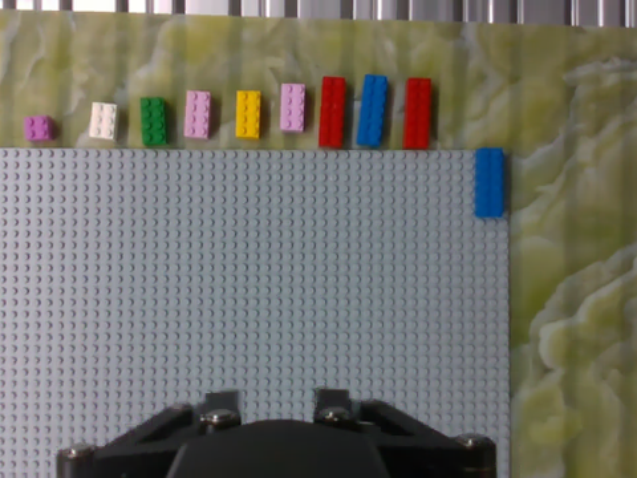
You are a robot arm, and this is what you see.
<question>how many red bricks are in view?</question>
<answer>There are two red bricks.</answer>
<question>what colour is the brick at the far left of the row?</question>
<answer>The far-left brick is purple.</answer>
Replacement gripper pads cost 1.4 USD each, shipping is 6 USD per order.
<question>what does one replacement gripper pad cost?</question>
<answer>One replacement gripper pad costs 1.4 USD.</answer>
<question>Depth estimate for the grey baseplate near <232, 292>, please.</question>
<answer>41.6 cm</answer>
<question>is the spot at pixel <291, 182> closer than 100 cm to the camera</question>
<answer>Yes</answer>
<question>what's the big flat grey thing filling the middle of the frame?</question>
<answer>It's a studded baseplate for toy building bricks.</answer>
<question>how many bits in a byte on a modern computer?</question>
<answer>Eight bits</answer>
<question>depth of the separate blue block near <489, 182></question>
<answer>42.0 cm</answer>
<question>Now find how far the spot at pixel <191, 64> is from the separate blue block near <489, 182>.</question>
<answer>22.3 cm</answer>
